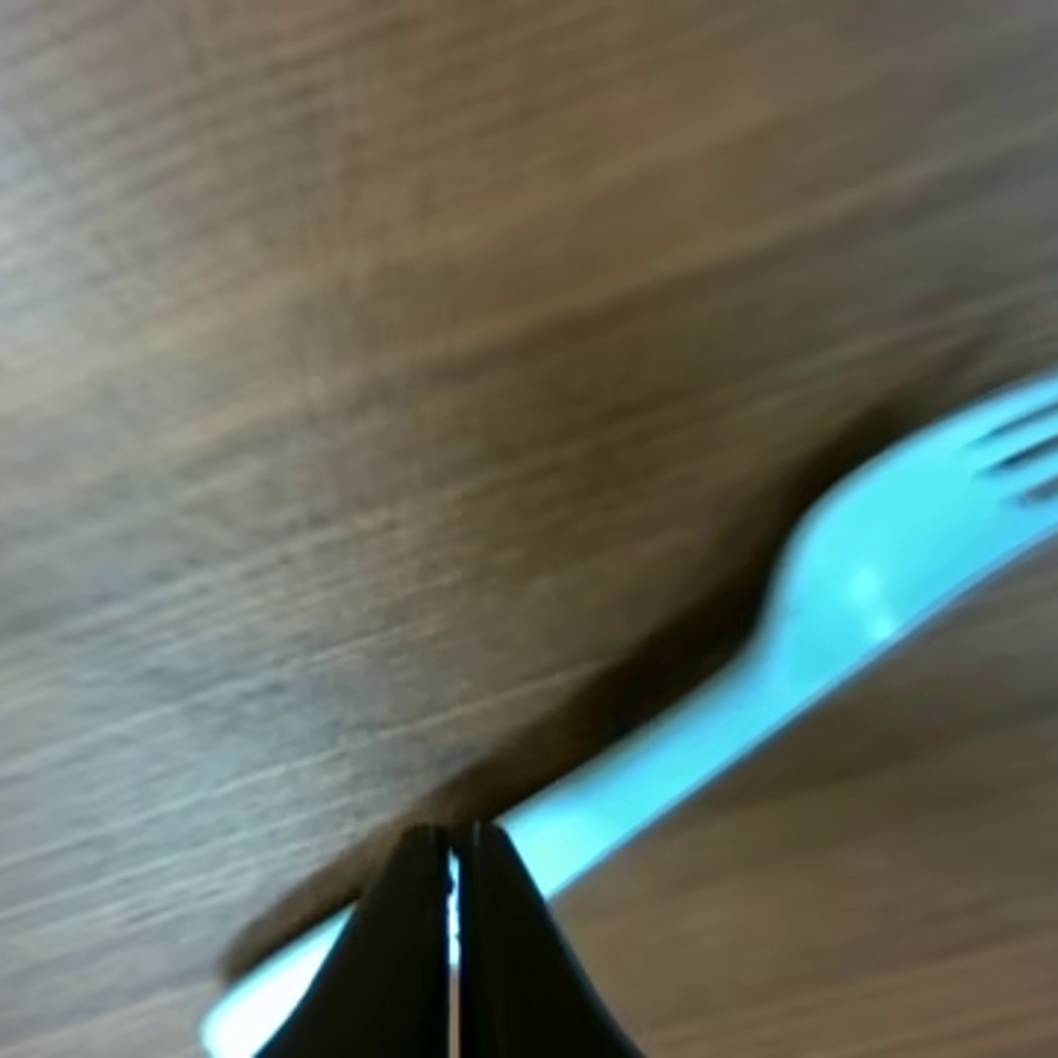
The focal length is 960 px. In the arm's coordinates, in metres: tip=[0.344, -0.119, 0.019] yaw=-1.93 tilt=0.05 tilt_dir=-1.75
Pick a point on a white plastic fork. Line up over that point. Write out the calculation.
White plastic fork: at (1000, 474)
Spot straight below the gripper: (444, 686)
Error right in the picture ≈ 0.064 m
Error up in the picture ≈ 0.031 m
Picture right, in the arm's axes = (cos(yaw), sin(yaw)) = (cos(-1.93), sin(-1.93)) = (-0.352, -0.936)
Picture up, in the arm's axes = (-sin(yaw), cos(yaw)) = (0.936, -0.352)
Move = error right · picture right + error up · picture up = 0.064 · (-0.352, -0.936) + 0.031 · (0.936, -0.352) = (0.006, -0.071) m
Goal = tip + move = (0.344, -0.119) + (0.006, -0.071) = (0.350, -0.190) m
Distance to move = √(0.006² + (-0.071)²) = 0.071 m
Lined up before moving (within 0.02 m)? 0.071 ≥ 0.02, so no
